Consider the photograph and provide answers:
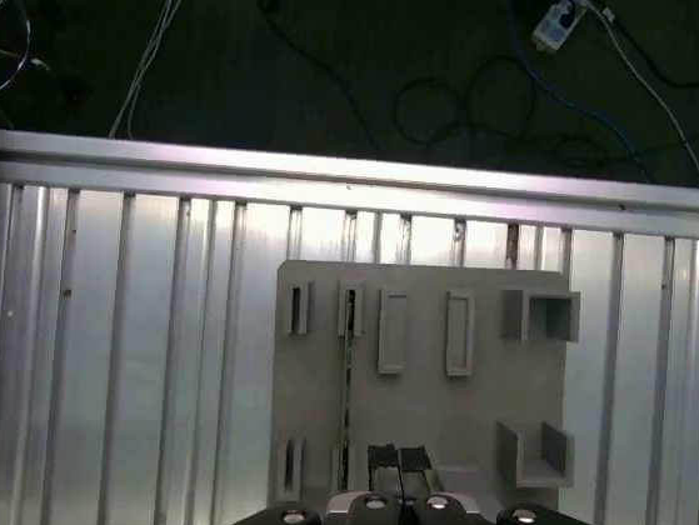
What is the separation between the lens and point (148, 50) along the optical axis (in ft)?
4.011

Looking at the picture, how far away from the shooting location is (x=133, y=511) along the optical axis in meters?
0.350

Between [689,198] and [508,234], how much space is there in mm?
139

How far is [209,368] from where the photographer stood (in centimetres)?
35.5

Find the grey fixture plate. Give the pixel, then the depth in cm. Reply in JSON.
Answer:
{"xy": [467, 409], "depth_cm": 34.5}

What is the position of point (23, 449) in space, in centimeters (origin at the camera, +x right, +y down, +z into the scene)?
(-23.1, 13.3, 35.1)

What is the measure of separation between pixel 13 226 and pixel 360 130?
932mm

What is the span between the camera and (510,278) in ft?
1.152

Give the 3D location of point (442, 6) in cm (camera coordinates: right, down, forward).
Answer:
(22.9, -63.1, 122.3)

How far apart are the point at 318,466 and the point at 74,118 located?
1.184m

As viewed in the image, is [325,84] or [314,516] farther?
[325,84]

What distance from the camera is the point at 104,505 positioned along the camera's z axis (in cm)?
35.0

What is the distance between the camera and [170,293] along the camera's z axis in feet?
1.172

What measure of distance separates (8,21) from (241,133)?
623mm

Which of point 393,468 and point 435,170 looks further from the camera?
point 435,170

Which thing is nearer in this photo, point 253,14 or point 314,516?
point 314,516

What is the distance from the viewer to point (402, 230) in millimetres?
364

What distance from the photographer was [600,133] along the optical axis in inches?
47.57
